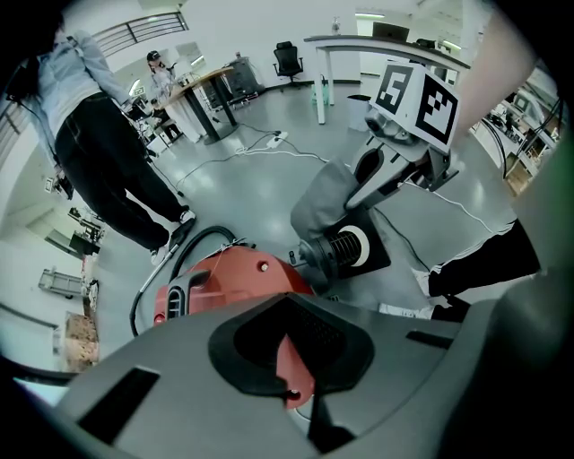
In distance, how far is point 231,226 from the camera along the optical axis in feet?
2.428

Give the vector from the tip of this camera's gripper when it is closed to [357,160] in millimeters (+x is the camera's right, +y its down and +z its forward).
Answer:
(105, -162, 79)

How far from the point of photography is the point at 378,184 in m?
0.145

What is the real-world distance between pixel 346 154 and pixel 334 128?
44.6cm

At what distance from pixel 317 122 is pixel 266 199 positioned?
3.518 ft

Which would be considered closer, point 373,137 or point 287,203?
point 373,137

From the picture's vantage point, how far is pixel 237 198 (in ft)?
2.760

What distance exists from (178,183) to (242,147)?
2.617ft

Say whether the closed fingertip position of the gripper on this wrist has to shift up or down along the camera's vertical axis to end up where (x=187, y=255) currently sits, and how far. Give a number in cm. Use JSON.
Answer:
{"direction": "down", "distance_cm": 11.1}

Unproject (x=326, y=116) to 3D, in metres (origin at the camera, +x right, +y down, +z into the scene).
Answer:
(0.445, -1.230, 1.207)

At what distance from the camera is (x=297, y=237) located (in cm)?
62.3

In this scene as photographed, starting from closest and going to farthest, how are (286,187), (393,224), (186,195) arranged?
(393,224), (286,187), (186,195)

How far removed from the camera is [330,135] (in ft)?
3.225

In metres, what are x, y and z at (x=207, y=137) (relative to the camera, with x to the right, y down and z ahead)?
(-1.217, -1.412, 1.713)

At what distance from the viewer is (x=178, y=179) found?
127.9 centimetres

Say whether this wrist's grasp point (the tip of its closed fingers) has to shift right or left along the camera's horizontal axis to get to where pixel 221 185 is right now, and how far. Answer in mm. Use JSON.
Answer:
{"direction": "left", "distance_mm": 508}

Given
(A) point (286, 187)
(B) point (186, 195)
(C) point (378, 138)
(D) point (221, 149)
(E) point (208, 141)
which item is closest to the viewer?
(C) point (378, 138)

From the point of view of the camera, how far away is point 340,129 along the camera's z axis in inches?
39.92

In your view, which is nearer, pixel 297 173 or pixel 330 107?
pixel 297 173

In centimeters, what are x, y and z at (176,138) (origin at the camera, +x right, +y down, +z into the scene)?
(-304.9, -250.3, 275.4)

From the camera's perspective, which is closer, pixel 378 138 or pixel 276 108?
pixel 378 138

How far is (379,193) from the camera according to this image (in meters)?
0.154

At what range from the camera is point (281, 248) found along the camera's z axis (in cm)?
61.3

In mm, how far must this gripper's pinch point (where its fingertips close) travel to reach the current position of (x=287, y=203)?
644

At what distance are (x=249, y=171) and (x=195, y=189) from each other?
1.777ft

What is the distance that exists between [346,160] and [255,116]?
1698 mm

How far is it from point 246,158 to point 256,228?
73.5cm
